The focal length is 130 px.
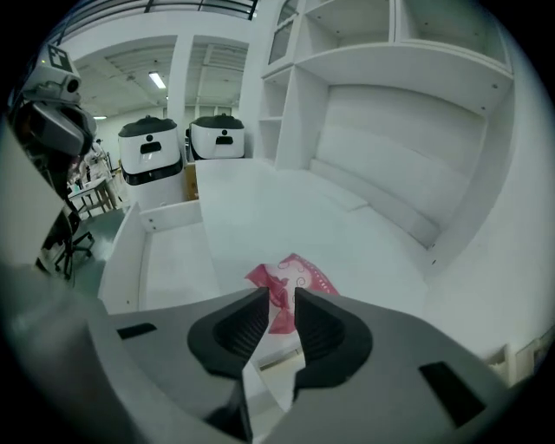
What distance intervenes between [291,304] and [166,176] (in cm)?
133.1

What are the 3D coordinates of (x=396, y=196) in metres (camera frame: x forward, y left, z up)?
(0.396, -0.450, 0.100)

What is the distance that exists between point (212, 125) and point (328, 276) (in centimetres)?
141.8

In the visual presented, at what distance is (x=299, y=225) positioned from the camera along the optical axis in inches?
11.48

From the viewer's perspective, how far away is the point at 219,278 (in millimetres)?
164

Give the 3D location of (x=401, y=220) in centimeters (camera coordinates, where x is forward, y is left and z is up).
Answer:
(38.9, -46.1, 0.7)

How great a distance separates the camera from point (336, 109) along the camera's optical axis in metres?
0.50

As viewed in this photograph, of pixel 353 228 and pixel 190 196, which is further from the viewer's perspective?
pixel 190 196

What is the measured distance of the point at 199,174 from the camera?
1.512ft

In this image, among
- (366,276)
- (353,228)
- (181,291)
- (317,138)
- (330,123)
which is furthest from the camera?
(317,138)

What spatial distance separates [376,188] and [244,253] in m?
0.55

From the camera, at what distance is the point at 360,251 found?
0.26m

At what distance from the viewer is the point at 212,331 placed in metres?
0.04

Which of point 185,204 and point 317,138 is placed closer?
point 185,204

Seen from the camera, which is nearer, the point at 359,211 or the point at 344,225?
the point at 344,225

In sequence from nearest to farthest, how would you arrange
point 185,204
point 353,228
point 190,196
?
point 353,228 < point 185,204 < point 190,196

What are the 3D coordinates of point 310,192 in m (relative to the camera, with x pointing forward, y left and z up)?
(0.468, -0.117, 0.112)

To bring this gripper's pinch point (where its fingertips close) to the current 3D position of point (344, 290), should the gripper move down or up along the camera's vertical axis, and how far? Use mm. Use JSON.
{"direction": "down", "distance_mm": 53}

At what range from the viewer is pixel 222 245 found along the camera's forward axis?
8.27 inches

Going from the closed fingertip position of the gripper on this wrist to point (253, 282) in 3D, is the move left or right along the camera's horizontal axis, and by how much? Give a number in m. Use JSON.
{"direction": "left", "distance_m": 0.023}

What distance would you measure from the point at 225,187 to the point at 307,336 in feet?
1.36

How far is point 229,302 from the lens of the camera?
0.243 feet

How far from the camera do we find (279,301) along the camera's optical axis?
13.0cm

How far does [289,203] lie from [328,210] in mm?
120

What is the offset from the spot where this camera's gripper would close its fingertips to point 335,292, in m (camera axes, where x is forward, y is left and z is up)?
(0.050, -0.082, -0.041)

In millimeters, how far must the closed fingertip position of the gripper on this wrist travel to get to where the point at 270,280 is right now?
42

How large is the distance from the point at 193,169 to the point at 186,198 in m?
0.43
